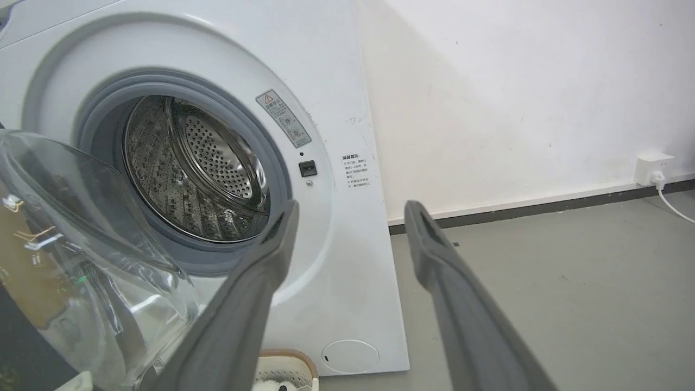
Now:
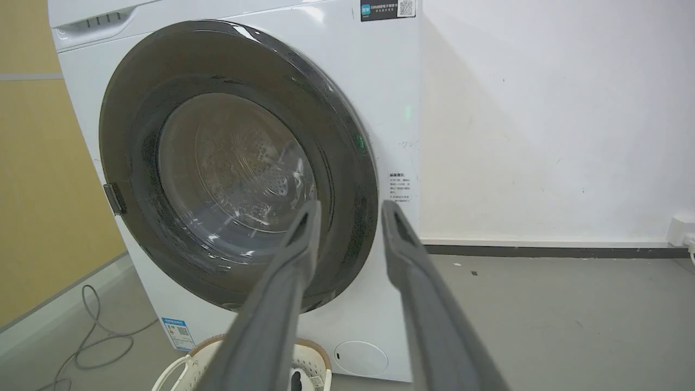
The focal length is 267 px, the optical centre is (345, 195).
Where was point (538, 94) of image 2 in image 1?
[493, 52]
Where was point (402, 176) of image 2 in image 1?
[356, 157]
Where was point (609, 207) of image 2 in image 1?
[577, 157]
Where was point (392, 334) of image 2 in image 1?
[378, 326]
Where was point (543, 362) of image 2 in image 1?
[534, 323]
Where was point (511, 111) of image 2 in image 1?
[468, 73]
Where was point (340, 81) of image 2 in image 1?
[265, 58]
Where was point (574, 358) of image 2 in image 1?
[564, 313]
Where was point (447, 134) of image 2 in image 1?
[407, 108]
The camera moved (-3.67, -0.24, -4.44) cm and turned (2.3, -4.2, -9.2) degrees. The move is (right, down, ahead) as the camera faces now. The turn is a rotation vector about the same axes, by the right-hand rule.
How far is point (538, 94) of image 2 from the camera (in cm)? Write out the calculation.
In image 1: (493, 52)
Lens distortion: small
Corrected for the turn = (493, 52) rotated by (-2.3, 4.2, 9.2) degrees = (538, 87)
Disparity in y = 87 - 94 = -7 px, too small to triangulate
Depth by eye ≈ 72.6 cm
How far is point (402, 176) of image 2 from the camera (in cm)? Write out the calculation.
In image 1: (356, 157)
Lens distortion: small
Corrected for the turn = (356, 157) rotated by (-2.3, 4.2, 9.2) degrees = (381, 171)
Disparity in x = 381 - 402 = -21 px
Pixels from centre = 381 - 345 = 36 px
Depth = (focal length * move right - pixels from centre * move ahead) / disparity = (267 * (-3.67) - 36 * (-4.44)) / (-21) = (-979.89 - (-159.84)) / (-21) = -820.05 / (-21) = 39.0 cm
